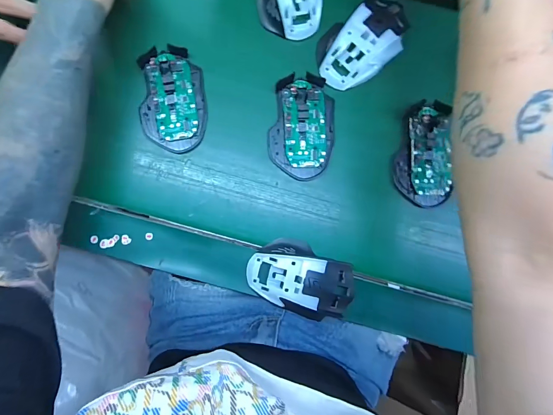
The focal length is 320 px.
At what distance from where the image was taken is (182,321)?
0.48m

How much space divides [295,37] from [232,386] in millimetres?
366

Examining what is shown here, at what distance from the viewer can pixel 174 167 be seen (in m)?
0.35

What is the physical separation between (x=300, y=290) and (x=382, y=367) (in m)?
0.27

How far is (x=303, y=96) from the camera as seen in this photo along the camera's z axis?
366 mm

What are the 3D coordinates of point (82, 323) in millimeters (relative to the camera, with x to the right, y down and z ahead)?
(-301, 179, 457)

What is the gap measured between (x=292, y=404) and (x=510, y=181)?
25.1 centimetres

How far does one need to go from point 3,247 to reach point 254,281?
22.9cm

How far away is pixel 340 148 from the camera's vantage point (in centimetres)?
46.7

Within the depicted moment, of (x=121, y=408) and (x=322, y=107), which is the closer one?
(x=121, y=408)

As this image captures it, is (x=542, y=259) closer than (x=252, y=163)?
Yes

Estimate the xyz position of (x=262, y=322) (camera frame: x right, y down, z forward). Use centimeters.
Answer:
(-2.3, 17.1, 47.1)

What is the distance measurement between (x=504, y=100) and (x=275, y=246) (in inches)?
8.90

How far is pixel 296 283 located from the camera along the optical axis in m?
0.33

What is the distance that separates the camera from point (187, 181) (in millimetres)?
351

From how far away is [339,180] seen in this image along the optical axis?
1.555ft

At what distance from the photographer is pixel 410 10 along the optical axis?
38.7 centimetres

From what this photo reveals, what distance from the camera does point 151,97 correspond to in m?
0.34

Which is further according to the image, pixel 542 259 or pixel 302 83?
pixel 302 83

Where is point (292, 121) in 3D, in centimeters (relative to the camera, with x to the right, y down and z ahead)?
(1.6, -9.7, 36.1)

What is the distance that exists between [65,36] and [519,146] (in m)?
0.35

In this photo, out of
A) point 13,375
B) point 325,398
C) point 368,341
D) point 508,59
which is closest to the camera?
point 13,375

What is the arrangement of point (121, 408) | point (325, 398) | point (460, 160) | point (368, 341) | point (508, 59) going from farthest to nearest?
point (368, 341)
point (325, 398)
point (460, 160)
point (508, 59)
point (121, 408)
